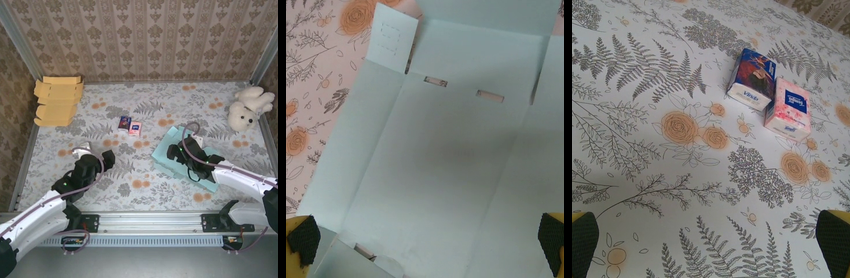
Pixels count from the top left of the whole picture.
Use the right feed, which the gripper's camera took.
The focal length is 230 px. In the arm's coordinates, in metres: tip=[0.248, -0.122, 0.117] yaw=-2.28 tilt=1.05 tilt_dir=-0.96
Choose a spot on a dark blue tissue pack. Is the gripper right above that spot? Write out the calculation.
Dark blue tissue pack: at (751, 87)
Going straight down, the gripper lands at: (654, 247)
Gap right in the picture ≈ 0.093 m
Gap up in the picture ≈ 0.172 m
Picture right, in the arm's axes = (cos(yaw), sin(yaw)) = (cos(-2.28), sin(-2.28)) = (-0.651, -0.759)
Picture up, in the arm's axes = (-sin(yaw), cos(yaw)) = (0.759, -0.651)
Move = gap right * picture right + gap up * picture up = 0.093 * (-0.651, -0.759) + 0.172 * (0.759, -0.651) = (0.070, -0.183) m
Goal = tip + move = (0.248, -0.122) + (0.070, -0.183) = (0.318, -0.305) m
Length of the move = sqrt(0.070^2 + (-0.183)^2) = 0.196 m
Lined up (within 0.02 m)? 0.196 >= 0.02, so no
